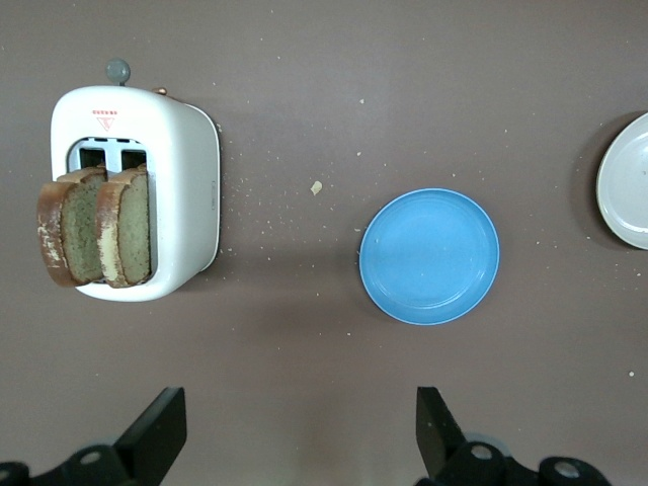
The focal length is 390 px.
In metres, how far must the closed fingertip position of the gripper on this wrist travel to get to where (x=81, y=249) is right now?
0.299

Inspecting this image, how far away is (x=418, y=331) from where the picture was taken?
1.961 feet

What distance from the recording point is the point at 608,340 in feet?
1.977

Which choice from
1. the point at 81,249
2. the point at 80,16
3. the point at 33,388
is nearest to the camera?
the point at 81,249

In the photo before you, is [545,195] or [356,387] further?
[356,387]

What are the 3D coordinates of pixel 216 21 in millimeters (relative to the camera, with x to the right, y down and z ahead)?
(-145, -295, 509)

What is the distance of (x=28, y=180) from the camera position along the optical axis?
0.548m

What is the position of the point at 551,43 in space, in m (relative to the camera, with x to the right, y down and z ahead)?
(0.297, -0.271, 0.515)

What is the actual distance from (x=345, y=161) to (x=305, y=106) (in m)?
0.091

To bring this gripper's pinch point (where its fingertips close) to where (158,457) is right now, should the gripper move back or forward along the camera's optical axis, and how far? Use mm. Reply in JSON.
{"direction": "back", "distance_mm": 37}

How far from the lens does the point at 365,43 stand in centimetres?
51.5

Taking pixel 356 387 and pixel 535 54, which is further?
pixel 356 387

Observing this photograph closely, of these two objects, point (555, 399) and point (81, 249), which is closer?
point (81, 249)

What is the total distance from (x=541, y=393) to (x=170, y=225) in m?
0.604

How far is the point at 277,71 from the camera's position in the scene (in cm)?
52.1

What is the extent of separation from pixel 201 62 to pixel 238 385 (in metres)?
0.473

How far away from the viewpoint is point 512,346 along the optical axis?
0.603m

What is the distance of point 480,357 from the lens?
607mm

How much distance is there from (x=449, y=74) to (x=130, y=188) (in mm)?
421

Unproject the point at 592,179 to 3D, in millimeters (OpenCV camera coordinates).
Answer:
(377, -96, 552)

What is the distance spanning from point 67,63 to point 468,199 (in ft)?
1.865

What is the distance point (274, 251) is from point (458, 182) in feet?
0.915

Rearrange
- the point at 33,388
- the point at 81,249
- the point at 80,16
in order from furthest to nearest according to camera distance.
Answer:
the point at 33,388, the point at 80,16, the point at 81,249

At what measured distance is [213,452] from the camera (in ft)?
2.095

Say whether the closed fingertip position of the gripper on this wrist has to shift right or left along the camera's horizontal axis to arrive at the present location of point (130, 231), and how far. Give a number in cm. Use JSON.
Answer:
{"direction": "left", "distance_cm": 17.3}

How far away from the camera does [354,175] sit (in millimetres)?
550

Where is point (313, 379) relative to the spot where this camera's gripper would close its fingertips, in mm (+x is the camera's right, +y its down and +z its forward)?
(-12, 144, 449)
